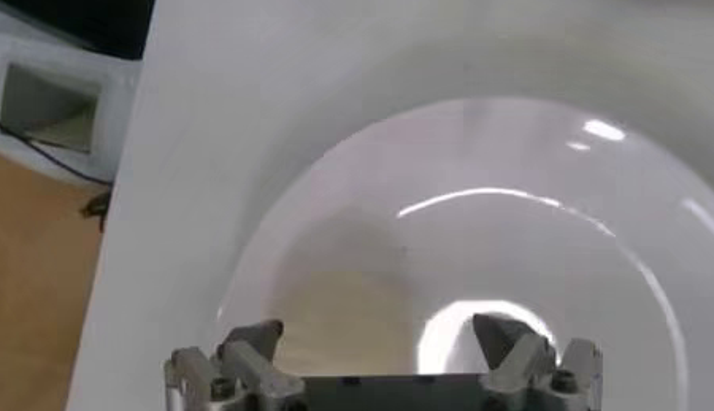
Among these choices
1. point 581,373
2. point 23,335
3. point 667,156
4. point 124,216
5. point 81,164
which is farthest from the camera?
point 23,335

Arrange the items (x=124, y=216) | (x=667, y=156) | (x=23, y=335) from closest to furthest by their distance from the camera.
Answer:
(x=667, y=156) < (x=124, y=216) < (x=23, y=335)

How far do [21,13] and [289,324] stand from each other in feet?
2.326

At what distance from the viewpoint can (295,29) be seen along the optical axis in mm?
325

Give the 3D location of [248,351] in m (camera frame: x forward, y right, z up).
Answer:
(0.174, -0.036, -0.049)

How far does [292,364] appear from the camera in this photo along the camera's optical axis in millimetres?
297

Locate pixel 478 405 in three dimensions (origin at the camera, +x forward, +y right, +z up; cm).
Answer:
(14.9, 3.5, -5.8)

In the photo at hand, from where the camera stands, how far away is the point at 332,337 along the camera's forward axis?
299mm

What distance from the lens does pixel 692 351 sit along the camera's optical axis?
0.283 metres

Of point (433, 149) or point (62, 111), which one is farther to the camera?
point (62, 111)

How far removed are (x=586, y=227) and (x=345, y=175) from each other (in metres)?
0.139

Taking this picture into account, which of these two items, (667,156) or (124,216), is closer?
(667,156)

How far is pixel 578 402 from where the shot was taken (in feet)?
0.469

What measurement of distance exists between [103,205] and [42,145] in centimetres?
14.2

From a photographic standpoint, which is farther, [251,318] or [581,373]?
[251,318]

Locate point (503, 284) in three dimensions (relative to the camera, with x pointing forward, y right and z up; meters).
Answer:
(0.297, 0.084, -0.045)

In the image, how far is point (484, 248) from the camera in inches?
11.74

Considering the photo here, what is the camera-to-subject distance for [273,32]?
0.326m

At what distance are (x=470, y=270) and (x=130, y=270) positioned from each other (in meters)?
0.204

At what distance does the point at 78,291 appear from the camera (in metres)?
1.124

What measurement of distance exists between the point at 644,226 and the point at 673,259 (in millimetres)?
24

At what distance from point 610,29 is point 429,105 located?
0.126 metres

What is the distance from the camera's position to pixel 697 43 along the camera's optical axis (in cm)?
30.7
